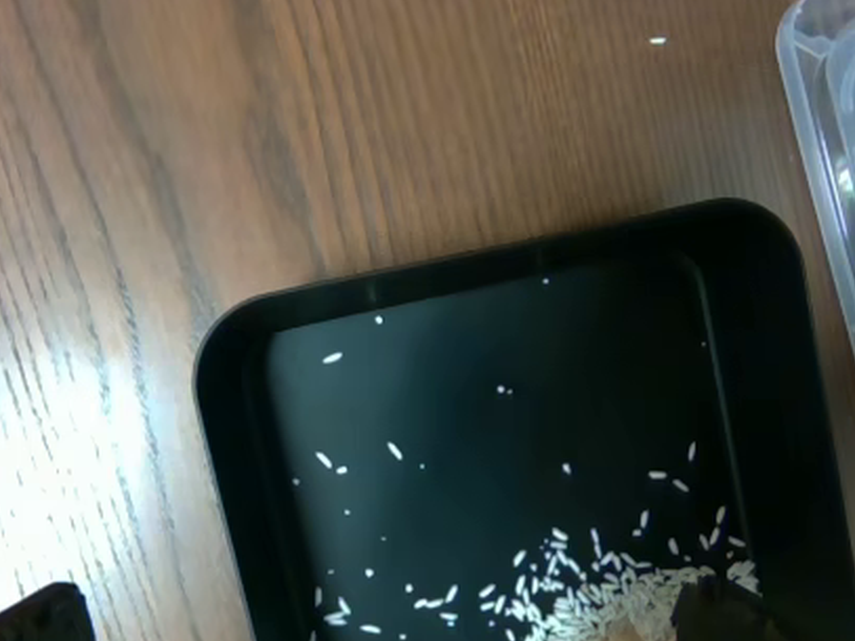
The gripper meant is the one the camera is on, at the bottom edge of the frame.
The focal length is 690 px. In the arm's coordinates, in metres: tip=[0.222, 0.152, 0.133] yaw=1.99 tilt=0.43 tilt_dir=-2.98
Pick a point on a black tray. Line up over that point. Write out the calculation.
Black tray: at (635, 322)
Going straight down, the gripper lands at: (330, 454)
Error right in the picture ≈ 0.109 m
Error up in the picture ≈ 0.048 m
Picture right, in the arm's axes = (cos(yaw), sin(yaw)) = (cos(1.99), sin(1.99)) = (-0.407, 0.913)
Picture up, in the arm's axes = (-sin(yaw), cos(yaw)) = (-0.913, -0.407)
Move = error right × picture right + error up × picture up = 0.109 × (-0.407, 0.913) + 0.048 × (-0.913, -0.407) = (-0.088, 0.080) m
Target = tip + move = (0.222, 0.152) + (-0.088, 0.080) = (0.134, 0.232) m
Distance to move = √((-0.088)² + 0.080²) = 0.119 m
Already lined up (within 0.02 m)? 0.119 ≥ 0.02, so no
